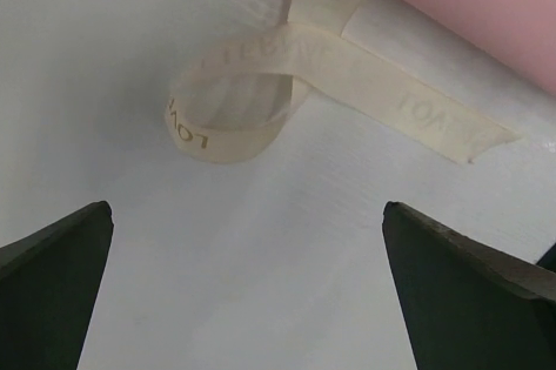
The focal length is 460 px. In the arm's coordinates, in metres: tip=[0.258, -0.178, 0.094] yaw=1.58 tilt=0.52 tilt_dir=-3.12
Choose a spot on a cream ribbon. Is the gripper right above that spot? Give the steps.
Cream ribbon: at (230, 105)
Where the gripper would land: (249, 141)
Offset right in the picture ≈ -0.008 m
Offset up in the picture ≈ 0.017 m
Picture right, in the arm's axes = (cos(yaw), sin(yaw)) = (cos(1.58), sin(1.58)) = (-0.009, 1.000)
Picture up, in the arm's axes = (-sin(yaw), cos(yaw)) = (-1.000, -0.009)
Move = offset right × picture right + offset up × picture up = -0.008 × (-0.009, 1.000) + 0.017 × (-1.000, -0.009) = (-0.017, -0.008) m
New position = tip + move = (0.258, -0.178) + (-0.017, -0.008) = (0.241, -0.186) m
Length of the move = √((-0.017)² + (-0.008)²) = 0.019 m
Lined up (within 0.02 m)? 0.019 < 0.02, so yes
